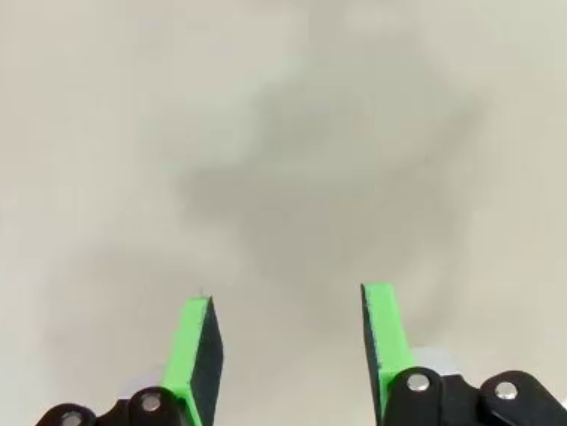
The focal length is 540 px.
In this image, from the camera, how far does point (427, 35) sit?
28.3 cm

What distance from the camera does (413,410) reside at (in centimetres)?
9.6

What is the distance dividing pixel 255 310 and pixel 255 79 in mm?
136

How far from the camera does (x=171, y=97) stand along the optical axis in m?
0.291

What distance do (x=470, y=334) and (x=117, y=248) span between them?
0.744 feet

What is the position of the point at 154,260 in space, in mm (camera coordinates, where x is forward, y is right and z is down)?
(315, -76, 29)

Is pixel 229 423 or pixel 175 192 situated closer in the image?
pixel 175 192

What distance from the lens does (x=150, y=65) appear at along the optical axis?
11.27 inches

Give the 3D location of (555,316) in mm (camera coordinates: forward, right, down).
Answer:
(330, 182, 72)

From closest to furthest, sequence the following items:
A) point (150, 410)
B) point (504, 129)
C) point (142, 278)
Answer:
point (150, 410), point (504, 129), point (142, 278)

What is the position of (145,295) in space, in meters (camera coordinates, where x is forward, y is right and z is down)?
(0.321, -0.083, 0.051)

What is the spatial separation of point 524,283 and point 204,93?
0.751 feet

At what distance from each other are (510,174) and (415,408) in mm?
243

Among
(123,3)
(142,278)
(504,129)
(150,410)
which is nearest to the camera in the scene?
(150,410)

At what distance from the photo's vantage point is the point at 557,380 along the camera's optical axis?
1.129ft

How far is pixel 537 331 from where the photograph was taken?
33.3 centimetres

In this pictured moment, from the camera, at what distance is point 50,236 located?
0.311m

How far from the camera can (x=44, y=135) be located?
295mm

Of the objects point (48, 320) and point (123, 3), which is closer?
point (123, 3)

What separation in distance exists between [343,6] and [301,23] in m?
0.025

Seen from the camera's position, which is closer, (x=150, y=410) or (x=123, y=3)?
(x=150, y=410)

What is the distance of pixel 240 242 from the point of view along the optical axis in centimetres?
31.3

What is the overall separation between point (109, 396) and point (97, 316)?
62 millimetres
